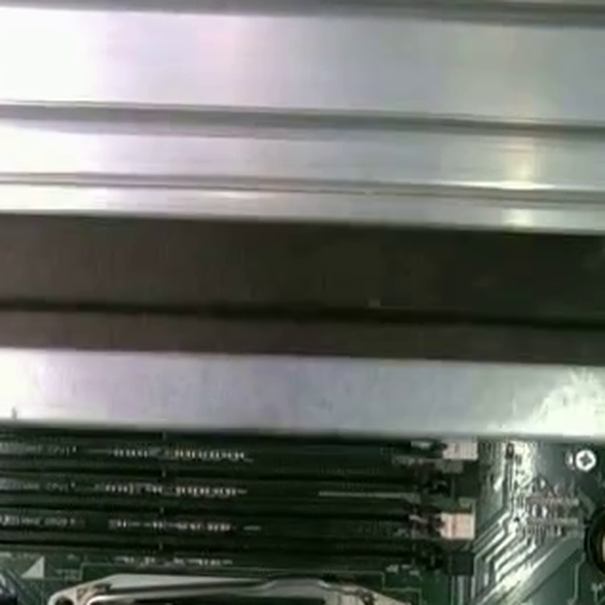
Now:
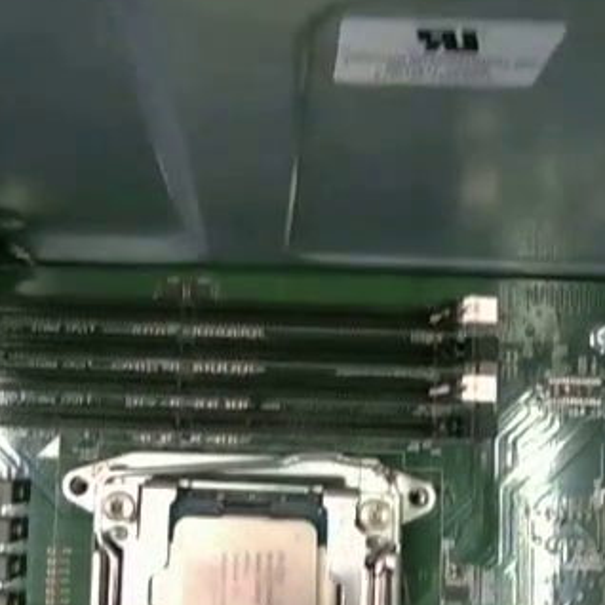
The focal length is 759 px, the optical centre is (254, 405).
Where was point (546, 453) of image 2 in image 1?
[522, 574]
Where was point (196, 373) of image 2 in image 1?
[179, 495]
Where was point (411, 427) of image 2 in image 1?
[391, 551]
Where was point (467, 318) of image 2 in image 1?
[447, 455]
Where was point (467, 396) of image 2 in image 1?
[445, 532]
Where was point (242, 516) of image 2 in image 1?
out of view
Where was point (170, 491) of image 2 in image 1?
out of view
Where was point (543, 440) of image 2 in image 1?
[519, 561]
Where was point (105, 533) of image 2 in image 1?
out of view
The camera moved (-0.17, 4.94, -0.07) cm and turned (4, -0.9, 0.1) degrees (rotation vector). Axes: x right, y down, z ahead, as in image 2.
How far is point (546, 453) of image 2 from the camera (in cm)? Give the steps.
Match in image 1: (522, 574)
Lens distortion: small
With the camera's turn undone = (522, 574) rotated by (-4, 0.9, -0.1) degrees = (541, 631)
Disparity in y = 631 - 453 = 178 px
Pixels from centre = 631 - 405 = 226 px
Depth = (focal length * move down - pixels from centre * move ahead) / disparity = (759 * 4.94 - 226 * (-0.07)) / 178 = (3749.46 - (-15.82)) / 178 = 3765.28 / 178 = 21.2 cm
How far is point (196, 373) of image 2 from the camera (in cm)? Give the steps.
Match in image 1: (179, 495)
Lens distortion: small
With the camera's turn undone = (179, 495) rotated by (-4, 0.9, -0.1) degrees = (190, 549)
Disparity in y = 549 - 373 = 176 px
Pixels from centre = 549 - 405 = 144 px
Depth = (focal length * move down - pixels from centre * move ahead) / disparity = (759 * 4.94 - 144 * (-0.07)) / 176 = (3749.46 - (-10.08)) / 176 = 3759.54 / 176 = 21.4 cm
